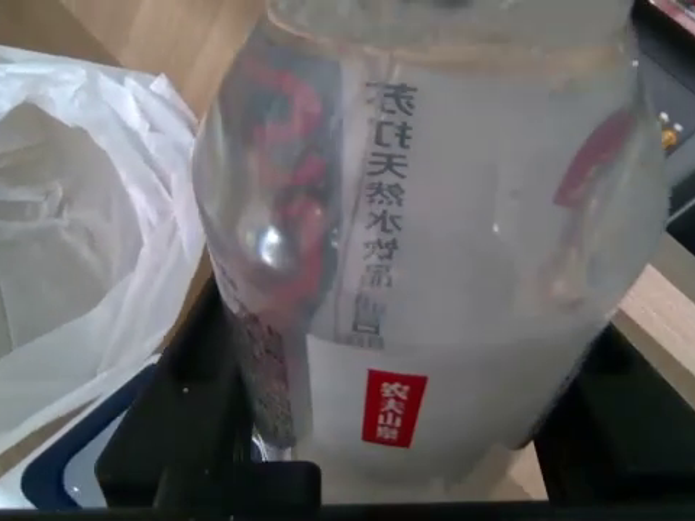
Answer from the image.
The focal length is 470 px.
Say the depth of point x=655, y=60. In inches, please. ~61.0 inches.
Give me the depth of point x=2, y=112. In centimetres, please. ~28.8 centimetres.
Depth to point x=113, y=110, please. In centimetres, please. ~28.1 centimetres.
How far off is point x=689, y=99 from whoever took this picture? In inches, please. ~60.6 inches.
